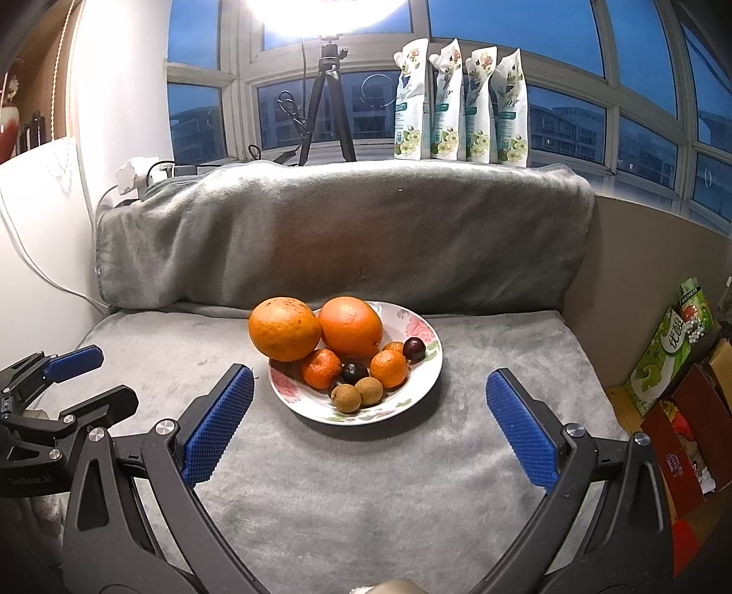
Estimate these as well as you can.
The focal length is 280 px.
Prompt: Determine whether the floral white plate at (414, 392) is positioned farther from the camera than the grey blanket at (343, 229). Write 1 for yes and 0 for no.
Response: 0

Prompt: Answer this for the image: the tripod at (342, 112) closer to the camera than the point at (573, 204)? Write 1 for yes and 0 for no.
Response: 0

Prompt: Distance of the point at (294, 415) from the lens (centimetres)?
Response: It's 24.4 cm away.

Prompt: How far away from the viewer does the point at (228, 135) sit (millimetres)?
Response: The camera is 875 mm from the point at (228, 135).

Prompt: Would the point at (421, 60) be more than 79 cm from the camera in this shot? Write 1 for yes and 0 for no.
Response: 0

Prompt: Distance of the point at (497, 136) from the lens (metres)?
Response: 0.412 m.

